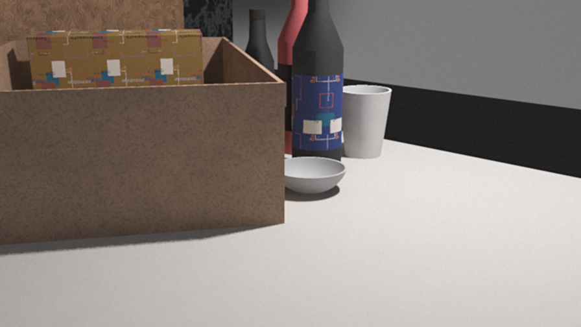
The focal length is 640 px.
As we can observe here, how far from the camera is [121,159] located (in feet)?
2.330

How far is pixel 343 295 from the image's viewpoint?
0.597m

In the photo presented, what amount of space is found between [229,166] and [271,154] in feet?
0.164

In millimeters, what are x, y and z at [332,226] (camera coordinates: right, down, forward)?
(50, 75, 762)

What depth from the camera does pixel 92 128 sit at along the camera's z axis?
27.33 inches

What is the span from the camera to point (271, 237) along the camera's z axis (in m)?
0.731

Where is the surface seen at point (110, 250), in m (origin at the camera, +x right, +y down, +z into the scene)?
(-0.195, 0.094, 0.695)

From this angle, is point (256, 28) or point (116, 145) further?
point (256, 28)

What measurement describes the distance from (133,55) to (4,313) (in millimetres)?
675

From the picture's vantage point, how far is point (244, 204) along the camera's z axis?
0.755 meters

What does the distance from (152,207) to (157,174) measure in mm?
39

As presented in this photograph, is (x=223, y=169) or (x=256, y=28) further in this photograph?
(x=256, y=28)

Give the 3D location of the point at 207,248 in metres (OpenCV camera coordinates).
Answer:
(-0.091, 0.092, 0.701)

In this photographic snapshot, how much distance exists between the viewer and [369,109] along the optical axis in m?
1.016

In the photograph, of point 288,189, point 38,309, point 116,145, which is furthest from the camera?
point 288,189

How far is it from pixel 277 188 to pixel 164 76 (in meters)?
0.511

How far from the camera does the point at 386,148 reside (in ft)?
3.662

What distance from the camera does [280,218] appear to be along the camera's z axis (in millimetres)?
769

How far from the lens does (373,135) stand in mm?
1036

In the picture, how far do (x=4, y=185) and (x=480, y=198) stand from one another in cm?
59.0

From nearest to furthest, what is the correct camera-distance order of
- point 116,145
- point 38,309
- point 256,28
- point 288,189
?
point 38,309 < point 116,145 < point 288,189 < point 256,28

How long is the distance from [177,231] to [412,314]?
305 mm
